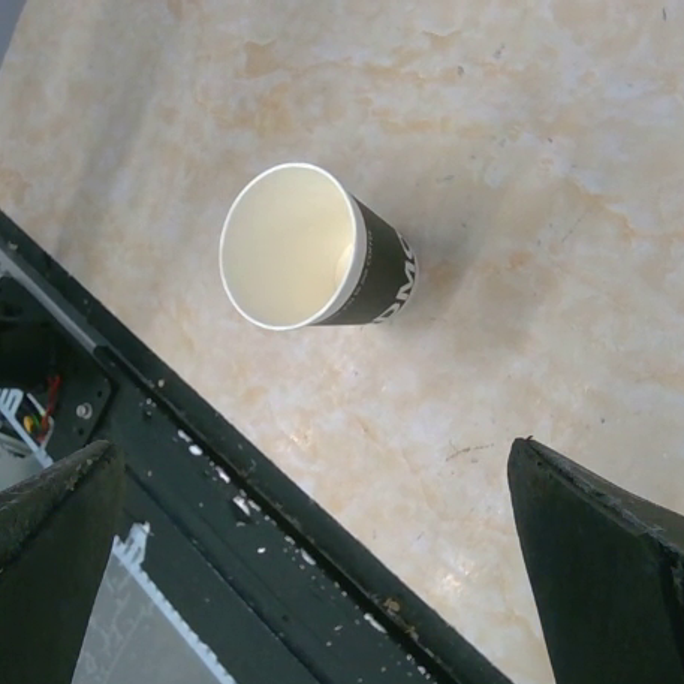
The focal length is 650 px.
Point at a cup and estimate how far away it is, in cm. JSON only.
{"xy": [316, 261], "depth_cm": 42.2}
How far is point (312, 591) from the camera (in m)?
0.45
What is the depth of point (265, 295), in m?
0.37
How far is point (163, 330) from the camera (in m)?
0.53
